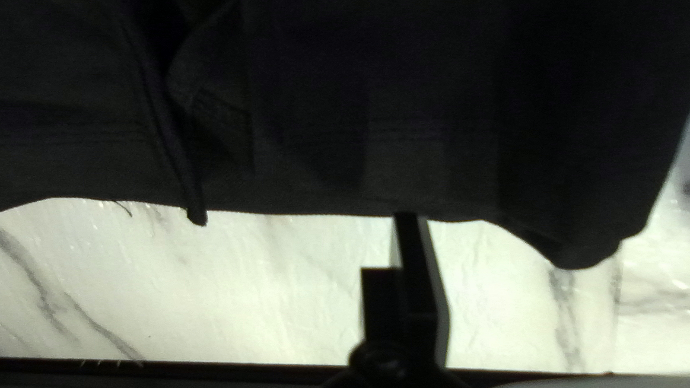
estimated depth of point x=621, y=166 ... 0.145 m.
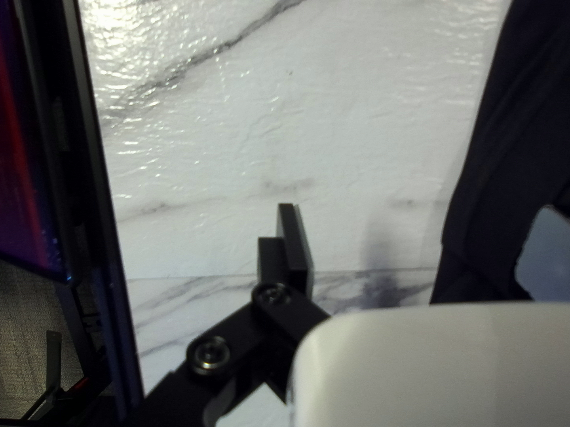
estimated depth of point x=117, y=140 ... 0.243 m.
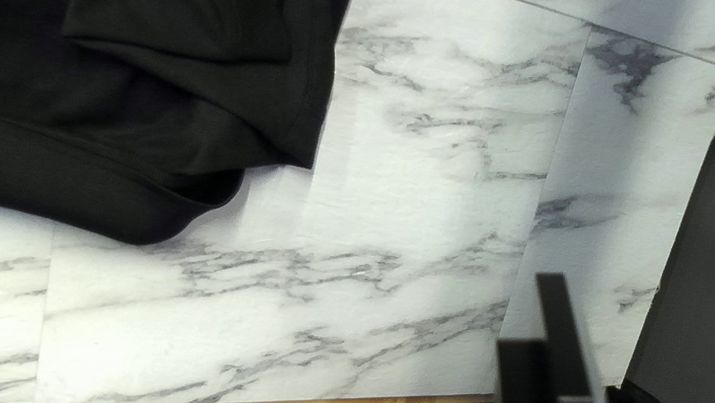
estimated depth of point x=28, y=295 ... 0.438 m.
